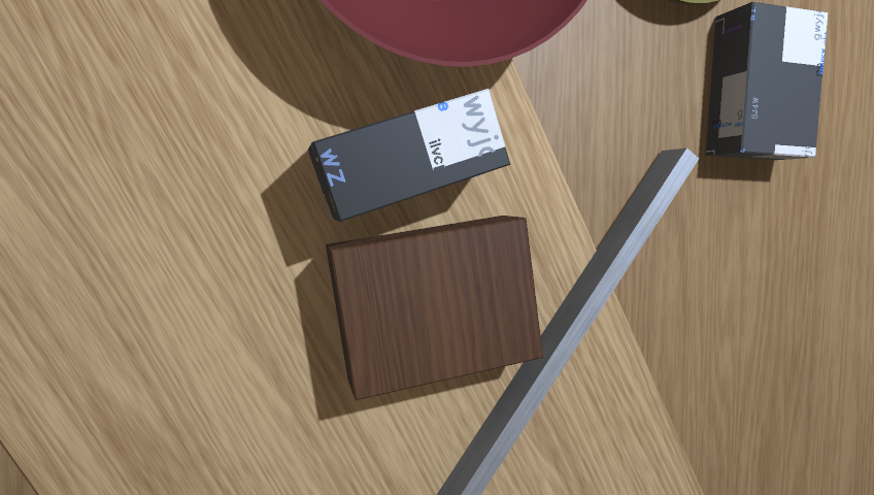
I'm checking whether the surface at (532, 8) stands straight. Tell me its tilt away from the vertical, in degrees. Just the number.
41
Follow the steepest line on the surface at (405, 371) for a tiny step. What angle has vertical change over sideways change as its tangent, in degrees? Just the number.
0
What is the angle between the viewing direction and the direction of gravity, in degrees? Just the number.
15
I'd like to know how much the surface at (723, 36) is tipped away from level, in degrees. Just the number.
90
